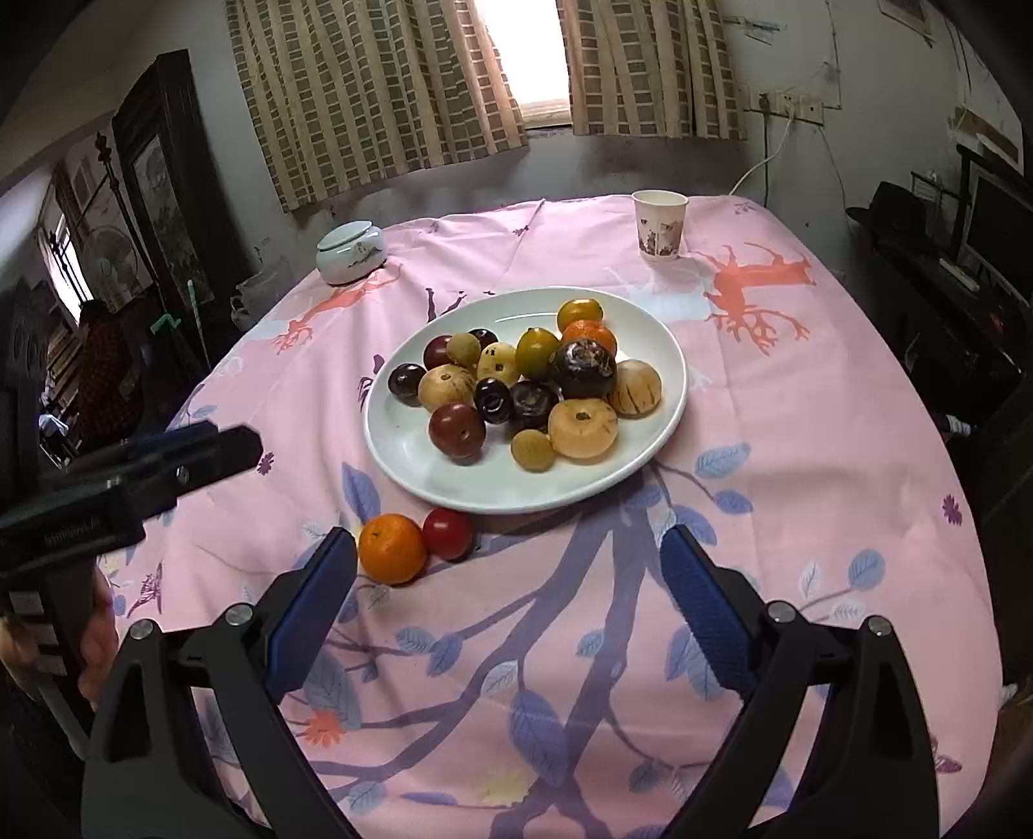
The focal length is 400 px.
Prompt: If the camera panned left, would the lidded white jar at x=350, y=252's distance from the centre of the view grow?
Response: no

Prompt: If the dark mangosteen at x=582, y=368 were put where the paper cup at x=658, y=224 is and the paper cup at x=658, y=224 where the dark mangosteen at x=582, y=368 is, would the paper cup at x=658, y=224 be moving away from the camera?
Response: no

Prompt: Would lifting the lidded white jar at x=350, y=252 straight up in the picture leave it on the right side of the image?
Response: no

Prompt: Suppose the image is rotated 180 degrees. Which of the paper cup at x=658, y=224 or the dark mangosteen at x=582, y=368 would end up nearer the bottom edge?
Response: the paper cup

